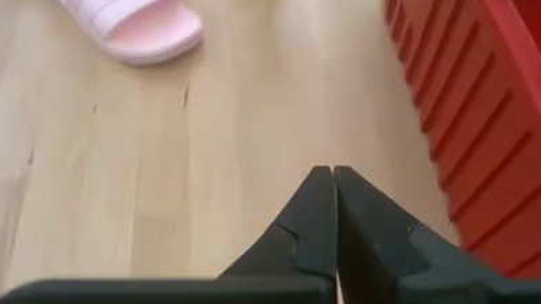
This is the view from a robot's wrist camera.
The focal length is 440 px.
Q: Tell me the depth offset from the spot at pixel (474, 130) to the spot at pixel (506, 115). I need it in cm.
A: -5 cm
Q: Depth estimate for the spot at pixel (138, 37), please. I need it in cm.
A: 46 cm
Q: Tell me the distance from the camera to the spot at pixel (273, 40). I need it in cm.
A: 51 cm
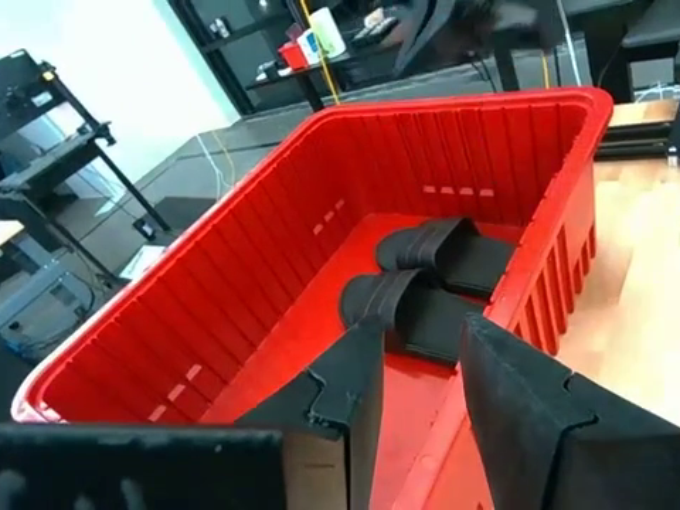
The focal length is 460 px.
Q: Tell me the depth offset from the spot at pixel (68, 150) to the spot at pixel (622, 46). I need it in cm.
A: -200 cm
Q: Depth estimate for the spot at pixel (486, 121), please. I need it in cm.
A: 58 cm
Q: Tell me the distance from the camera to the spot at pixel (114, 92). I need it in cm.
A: 463 cm
